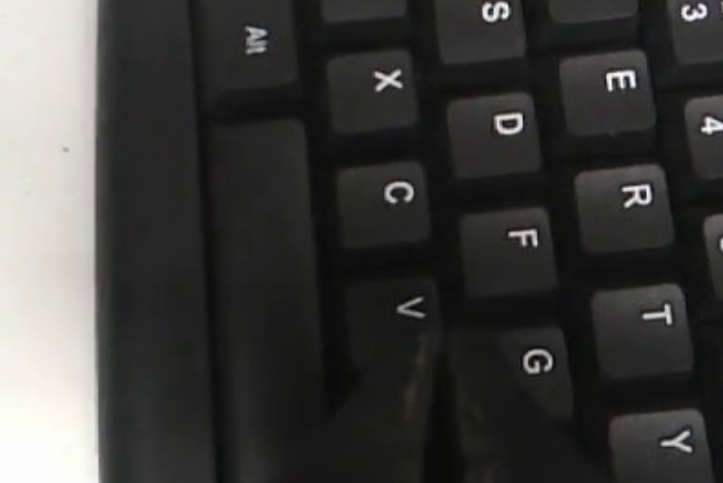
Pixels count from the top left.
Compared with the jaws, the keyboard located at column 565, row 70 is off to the right.
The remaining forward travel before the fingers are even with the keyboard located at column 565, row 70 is 4.3cm.
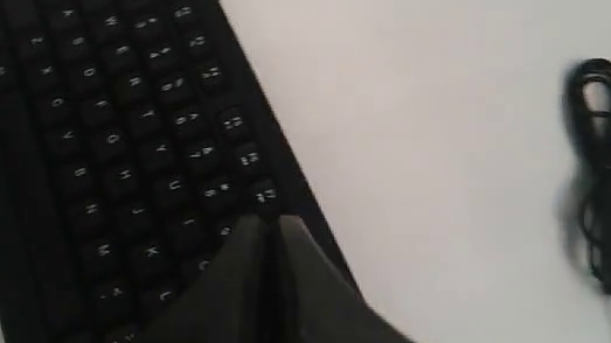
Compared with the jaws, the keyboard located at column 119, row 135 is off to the left.
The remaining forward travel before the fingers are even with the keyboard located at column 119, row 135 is 14.9cm.
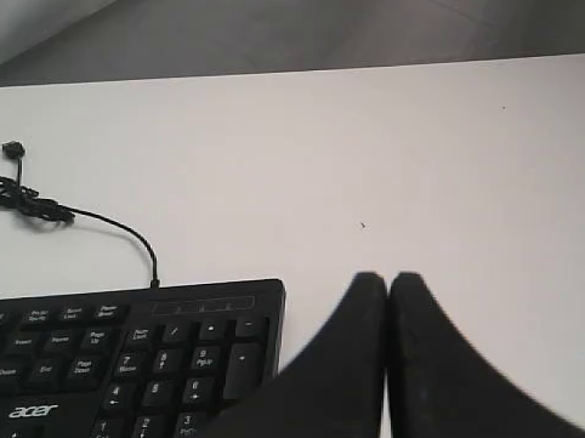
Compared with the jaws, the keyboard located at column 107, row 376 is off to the left.
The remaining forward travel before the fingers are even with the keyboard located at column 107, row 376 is 15.7cm.
